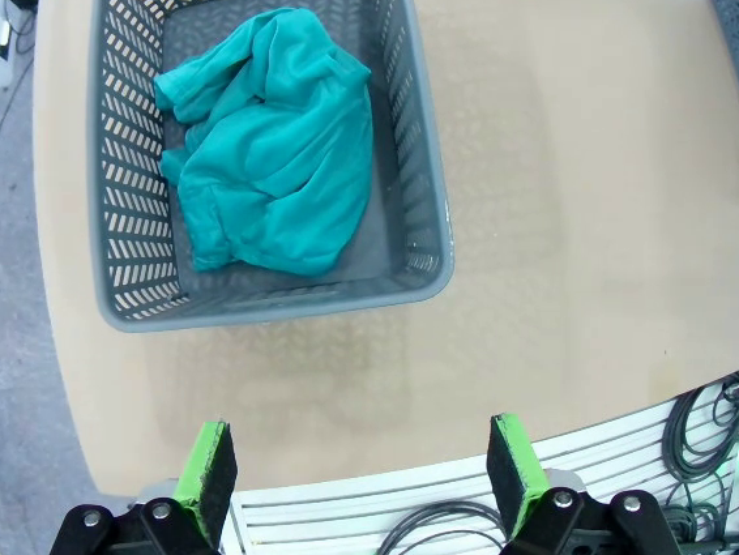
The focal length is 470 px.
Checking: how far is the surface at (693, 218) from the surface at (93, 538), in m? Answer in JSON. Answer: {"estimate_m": 0.532}
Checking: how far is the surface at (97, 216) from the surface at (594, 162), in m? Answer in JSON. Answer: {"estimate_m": 0.417}
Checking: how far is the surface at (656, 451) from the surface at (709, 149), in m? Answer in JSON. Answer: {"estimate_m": 0.424}
